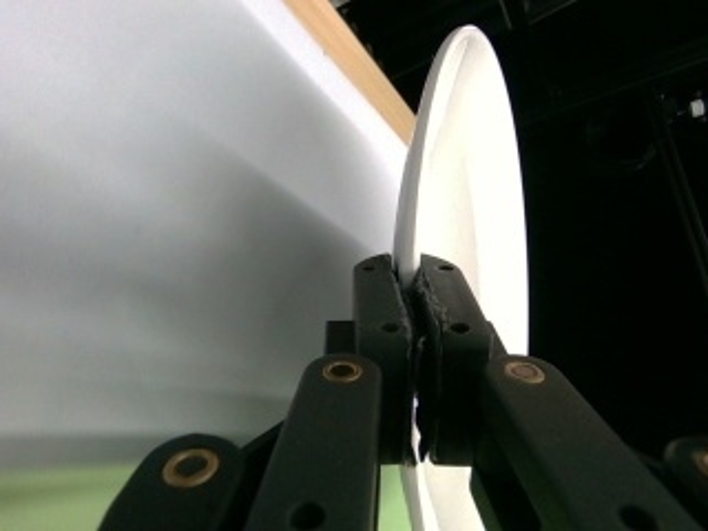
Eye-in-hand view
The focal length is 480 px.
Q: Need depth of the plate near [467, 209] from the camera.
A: About 0.225 m from the camera.
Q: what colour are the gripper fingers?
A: The gripper fingers are black.
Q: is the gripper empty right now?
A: No, it's holding something.
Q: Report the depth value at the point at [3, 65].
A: 0.131 m, roughly.
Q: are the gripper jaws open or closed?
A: They're closed on the rim of a dish.
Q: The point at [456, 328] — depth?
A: Approximately 0.085 m.
